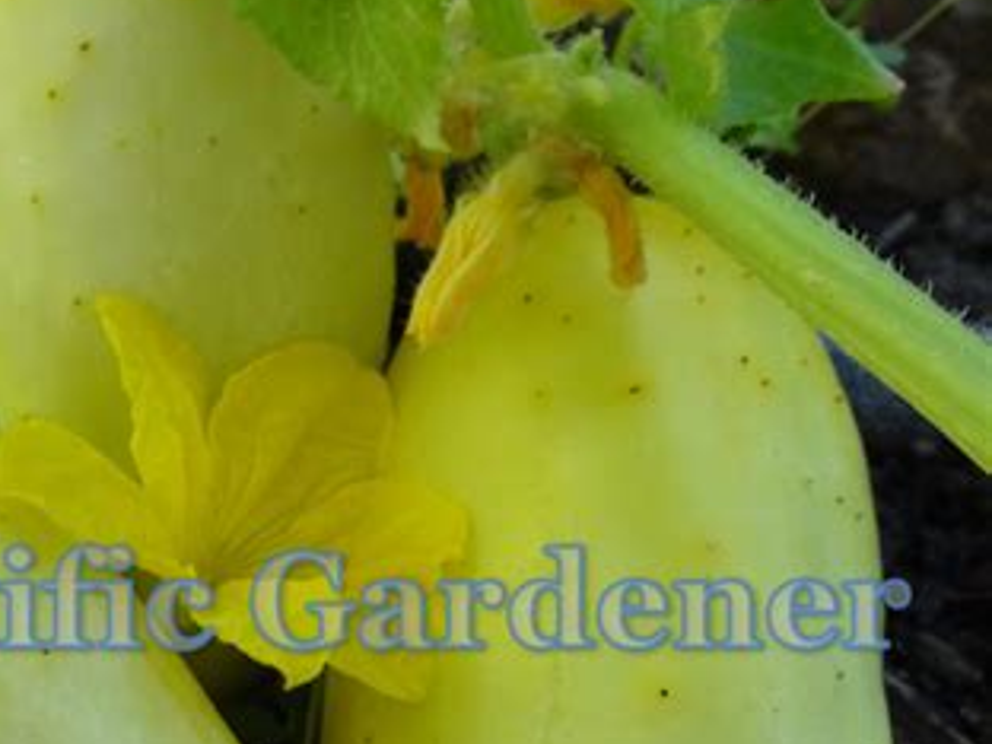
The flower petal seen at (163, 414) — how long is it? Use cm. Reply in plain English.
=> The longest side of the flower petal seen at (163, 414) is approximately 3.5 cm.
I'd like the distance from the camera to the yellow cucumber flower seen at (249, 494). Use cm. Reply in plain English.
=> The depth of the yellow cucumber flower seen at (249, 494) is 44.8 cm.
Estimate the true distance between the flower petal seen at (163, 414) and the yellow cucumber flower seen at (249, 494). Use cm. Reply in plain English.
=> The Euclidean distance from the flower petal seen at (163, 414) to the yellow cucumber flower seen at (249, 494) measures 2.1 cm.
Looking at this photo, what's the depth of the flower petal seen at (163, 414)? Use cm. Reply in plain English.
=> Measured from the camera, the flower petal seen at (163, 414) is 43.3 cm away.
